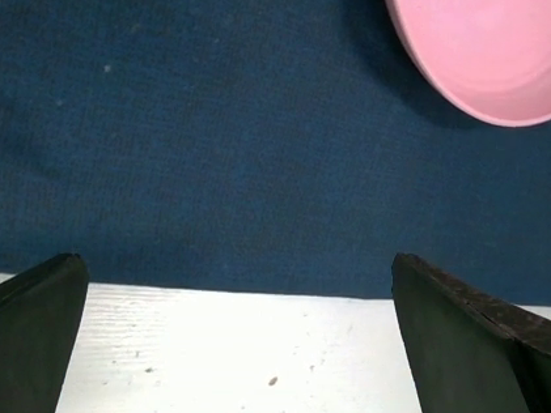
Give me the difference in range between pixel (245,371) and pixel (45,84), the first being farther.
~7.9 cm
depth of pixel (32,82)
~18.2 cm
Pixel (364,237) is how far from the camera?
~27.4 cm
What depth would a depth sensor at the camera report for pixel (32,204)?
~19.3 cm
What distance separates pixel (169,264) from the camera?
~22.6 cm
